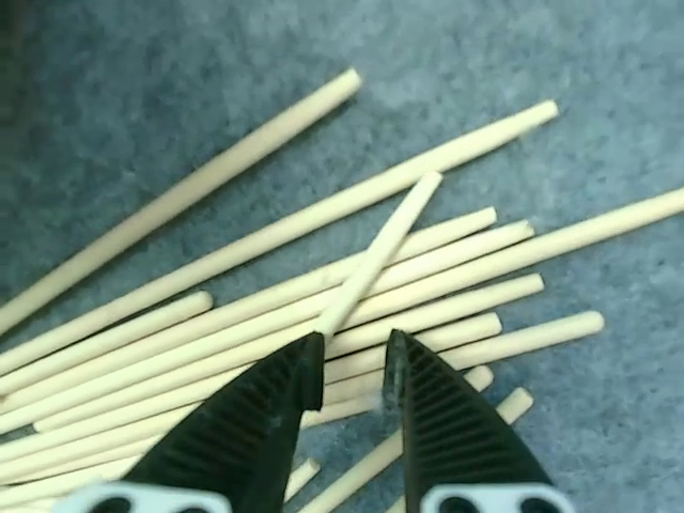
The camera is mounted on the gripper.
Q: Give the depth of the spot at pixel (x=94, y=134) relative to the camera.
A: 116 mm
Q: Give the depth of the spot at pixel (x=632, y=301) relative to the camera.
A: 120 mm
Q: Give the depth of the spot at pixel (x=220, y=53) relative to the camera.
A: 107 mm
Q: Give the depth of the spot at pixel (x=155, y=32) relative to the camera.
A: 107 mm
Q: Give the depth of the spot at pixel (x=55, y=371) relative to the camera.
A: 134 mm
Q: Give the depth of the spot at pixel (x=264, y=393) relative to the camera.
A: 101 mm
